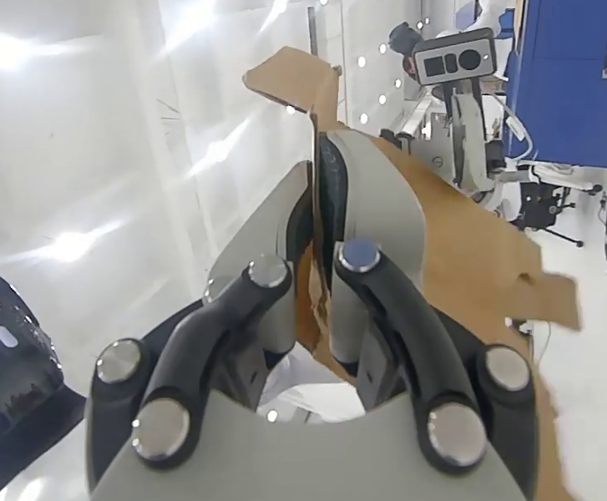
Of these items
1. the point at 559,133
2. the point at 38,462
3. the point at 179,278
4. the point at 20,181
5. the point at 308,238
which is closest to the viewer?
the point at 308,238

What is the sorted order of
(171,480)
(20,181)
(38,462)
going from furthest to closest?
(20,181)
(38,462)
(171,480)

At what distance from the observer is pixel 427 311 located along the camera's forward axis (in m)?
0.079

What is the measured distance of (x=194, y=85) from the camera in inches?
174.94

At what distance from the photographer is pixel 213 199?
496.2cm

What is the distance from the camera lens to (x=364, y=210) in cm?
9.8

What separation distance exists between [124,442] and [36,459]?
21.16 inches

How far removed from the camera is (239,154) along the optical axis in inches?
202.19

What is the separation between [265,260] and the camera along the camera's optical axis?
9.0cm

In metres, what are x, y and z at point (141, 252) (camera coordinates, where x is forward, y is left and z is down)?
(4.388, 1.689, 0.025)

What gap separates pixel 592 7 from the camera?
0.900 metres

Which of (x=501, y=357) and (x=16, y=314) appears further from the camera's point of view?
(x=16, y=314)

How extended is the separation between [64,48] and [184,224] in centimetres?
222.6

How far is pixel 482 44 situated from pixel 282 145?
564.6 cm

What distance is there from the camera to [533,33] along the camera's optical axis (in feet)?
3.287

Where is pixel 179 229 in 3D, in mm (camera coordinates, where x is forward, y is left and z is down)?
(4674, 1374, -244)

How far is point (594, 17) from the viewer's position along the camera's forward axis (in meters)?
0.909

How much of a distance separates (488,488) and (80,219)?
14.296 feet

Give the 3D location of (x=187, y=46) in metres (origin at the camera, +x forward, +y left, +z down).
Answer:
(4.259, 1.304, -2.339)

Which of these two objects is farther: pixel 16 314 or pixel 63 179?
pixel 63 179

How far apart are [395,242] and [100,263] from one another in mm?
4461

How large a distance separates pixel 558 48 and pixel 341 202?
124.6cm

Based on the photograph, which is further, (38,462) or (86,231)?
(86,231)
